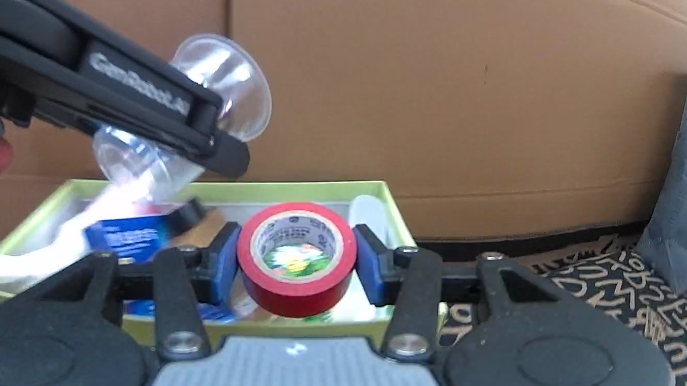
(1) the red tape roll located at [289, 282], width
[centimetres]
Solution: 3.8
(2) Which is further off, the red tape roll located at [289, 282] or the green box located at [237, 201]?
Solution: green box
